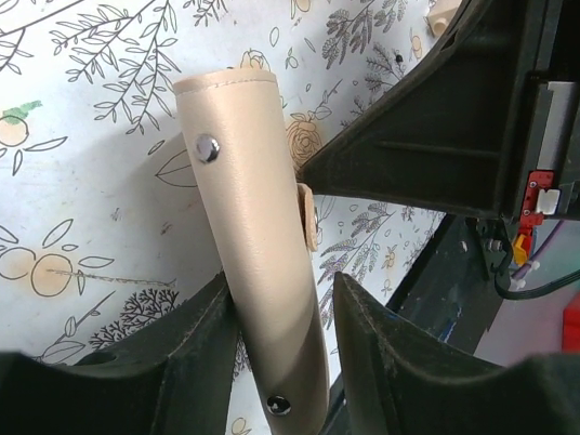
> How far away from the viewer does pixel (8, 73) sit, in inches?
4.5
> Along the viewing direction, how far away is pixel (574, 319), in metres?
0.563
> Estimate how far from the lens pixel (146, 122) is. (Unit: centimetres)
14.3
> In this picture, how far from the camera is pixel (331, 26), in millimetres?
204
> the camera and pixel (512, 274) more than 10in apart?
yep
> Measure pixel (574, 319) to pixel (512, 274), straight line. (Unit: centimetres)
24.3
